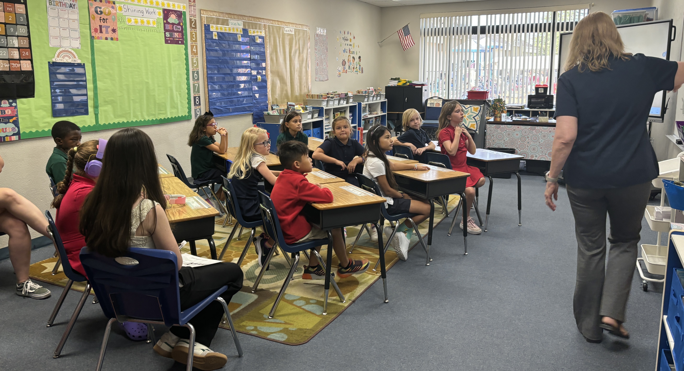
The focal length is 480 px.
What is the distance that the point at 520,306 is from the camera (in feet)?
9.82

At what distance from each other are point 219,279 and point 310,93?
591cm

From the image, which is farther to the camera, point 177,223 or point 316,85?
point 316,85

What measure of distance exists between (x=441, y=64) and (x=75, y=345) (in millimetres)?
8830

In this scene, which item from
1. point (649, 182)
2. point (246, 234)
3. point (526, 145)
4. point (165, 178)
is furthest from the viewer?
point (526, 145)

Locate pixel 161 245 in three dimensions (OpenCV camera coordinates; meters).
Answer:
(-0.74, 0.25, 1.97)

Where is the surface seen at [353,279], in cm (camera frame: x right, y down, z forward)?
(8, 67, 342)

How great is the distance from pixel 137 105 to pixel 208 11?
1.53m

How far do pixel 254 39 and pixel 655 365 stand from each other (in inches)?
227

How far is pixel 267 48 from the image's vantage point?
22.2 feet

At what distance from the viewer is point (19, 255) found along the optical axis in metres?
3.25

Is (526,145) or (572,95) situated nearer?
(572,95)

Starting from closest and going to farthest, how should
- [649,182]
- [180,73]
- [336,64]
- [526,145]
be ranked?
[649,182]
[180,73]
[526,145]
[336,64]

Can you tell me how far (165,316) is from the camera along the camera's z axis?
1.98 meters

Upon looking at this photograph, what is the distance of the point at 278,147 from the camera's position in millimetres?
4266

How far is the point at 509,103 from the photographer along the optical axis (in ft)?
31.2

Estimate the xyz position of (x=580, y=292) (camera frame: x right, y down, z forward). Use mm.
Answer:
(1244, 558, 2494)

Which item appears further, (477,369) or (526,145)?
(526,145)

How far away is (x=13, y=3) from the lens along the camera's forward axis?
377 cm

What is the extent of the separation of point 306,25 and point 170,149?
3.38m

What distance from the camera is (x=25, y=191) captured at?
4062mm

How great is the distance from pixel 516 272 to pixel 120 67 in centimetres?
414

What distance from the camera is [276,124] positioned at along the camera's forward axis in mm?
6484
